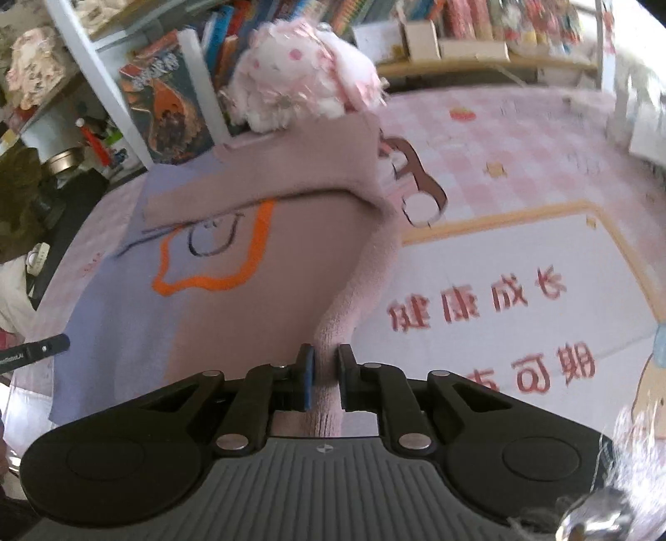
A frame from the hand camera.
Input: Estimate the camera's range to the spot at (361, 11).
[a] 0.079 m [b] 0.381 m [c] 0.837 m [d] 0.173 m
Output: b
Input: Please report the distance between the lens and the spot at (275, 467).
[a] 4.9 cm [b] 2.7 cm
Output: a
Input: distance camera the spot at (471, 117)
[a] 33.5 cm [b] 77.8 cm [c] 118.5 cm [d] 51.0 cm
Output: a
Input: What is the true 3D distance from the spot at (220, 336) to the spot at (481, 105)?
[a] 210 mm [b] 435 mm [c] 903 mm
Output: b
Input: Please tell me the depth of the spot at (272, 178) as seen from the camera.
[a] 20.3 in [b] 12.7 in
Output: b
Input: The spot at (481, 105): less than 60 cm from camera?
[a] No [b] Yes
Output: b
